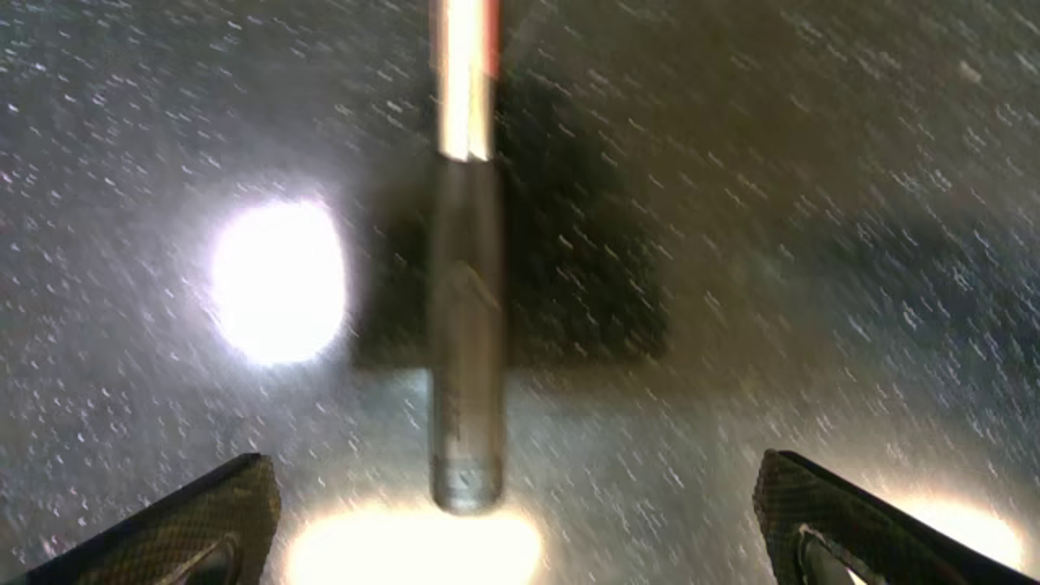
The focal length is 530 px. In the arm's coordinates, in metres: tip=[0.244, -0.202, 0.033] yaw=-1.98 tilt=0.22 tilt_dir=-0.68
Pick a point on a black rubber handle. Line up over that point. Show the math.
Black rubber handle: pixel (467, 324)
Going straight down, the gripper lands at: (513, 395)
Offset right in the image ≈ -0.010 m
Offset up in the image ≈ 0.022 m
Image right, in the arm's axes = (cos(yaw), sin(yaw)) = (cos(-1.98), sin(-1.98)) = (-0.398, -0.917)
Image up, in the arm's axes = (-sin(yaw), cos(yaw)) = (0.917, -0.398)
Move = offset right · image right + offset up · image up = -0.010 · (-0.398, -0.917) + 0.022 · (0.917, -0.398) = (0.024, 0.000) m
New position = tip + move = (0.244, -0.202) + (0.024, 0.000) = (0.268, -0.202) m
Distance to move = √(0.024² + 0.000²) = 0.024 m
Lined up before the move (within 0.02 m)? 0.024 ≥ 0.02, so no
